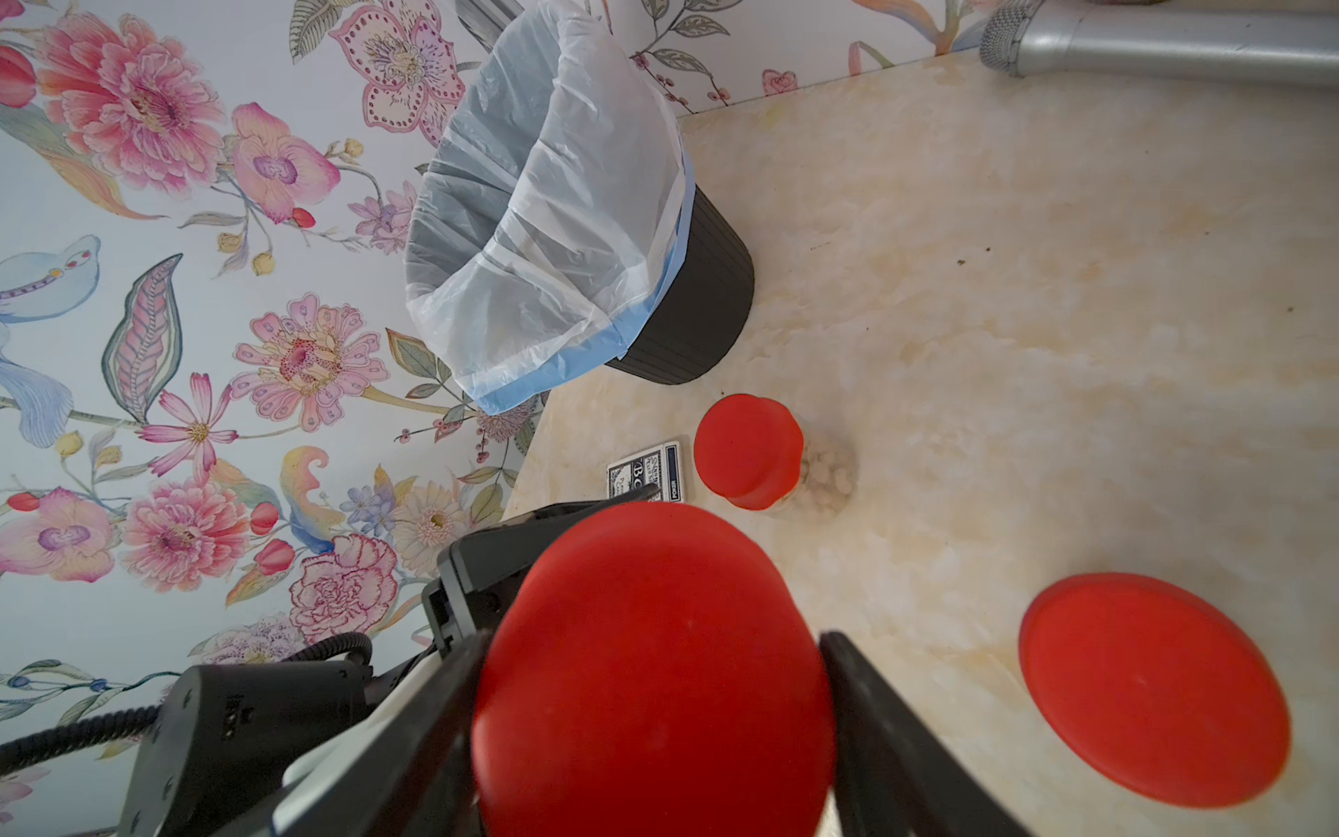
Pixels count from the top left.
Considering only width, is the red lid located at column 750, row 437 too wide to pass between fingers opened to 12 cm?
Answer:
No.
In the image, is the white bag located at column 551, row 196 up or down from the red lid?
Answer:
Up.
